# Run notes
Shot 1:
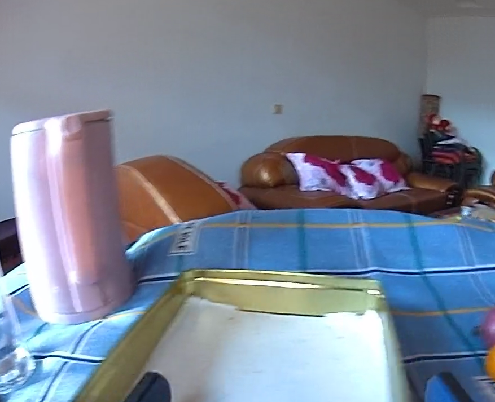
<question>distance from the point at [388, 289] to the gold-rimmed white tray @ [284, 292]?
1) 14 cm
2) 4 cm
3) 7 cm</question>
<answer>1</answer>
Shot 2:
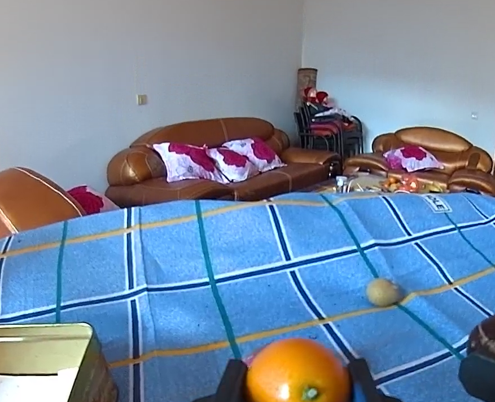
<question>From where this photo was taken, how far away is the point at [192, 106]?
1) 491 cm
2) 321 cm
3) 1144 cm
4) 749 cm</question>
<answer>2</answer>
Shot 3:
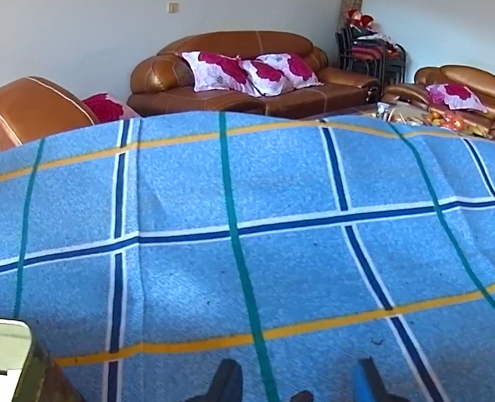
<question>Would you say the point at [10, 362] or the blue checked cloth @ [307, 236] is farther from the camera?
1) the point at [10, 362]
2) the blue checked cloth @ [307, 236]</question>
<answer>2</answer>
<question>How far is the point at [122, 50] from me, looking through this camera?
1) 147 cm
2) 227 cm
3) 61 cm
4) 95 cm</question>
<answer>2</answer>
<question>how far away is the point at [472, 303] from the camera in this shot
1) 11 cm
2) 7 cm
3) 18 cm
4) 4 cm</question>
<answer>3</answer>
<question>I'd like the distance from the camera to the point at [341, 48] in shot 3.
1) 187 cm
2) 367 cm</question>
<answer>2</answer>
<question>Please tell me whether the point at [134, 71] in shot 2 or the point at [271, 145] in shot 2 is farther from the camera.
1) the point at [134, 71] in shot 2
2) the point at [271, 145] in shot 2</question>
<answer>2</answer>
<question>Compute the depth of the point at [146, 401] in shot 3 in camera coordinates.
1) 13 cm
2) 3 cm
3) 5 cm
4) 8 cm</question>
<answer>1</answer>
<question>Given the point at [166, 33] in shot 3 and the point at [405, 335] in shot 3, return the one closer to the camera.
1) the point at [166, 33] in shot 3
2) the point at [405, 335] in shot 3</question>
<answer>2</answer>
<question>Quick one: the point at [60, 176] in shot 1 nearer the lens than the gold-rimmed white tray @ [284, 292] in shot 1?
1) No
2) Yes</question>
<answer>2</answer>
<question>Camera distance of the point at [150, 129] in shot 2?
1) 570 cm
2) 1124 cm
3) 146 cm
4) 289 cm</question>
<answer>4</answer>
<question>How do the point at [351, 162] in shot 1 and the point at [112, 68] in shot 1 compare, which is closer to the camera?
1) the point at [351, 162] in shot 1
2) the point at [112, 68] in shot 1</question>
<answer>2</answer>
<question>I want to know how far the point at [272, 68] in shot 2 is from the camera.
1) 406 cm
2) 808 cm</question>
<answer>1</answer>
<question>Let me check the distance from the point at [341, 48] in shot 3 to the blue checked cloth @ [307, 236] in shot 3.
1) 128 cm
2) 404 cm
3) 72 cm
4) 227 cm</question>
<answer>2</answer>
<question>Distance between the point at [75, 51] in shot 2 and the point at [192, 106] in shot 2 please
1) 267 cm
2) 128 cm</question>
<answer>2</answer>
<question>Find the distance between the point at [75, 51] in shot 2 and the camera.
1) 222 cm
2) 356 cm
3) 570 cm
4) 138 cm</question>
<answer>1</answer>
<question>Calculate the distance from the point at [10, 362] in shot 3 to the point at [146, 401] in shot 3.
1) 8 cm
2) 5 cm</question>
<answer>1</answer>
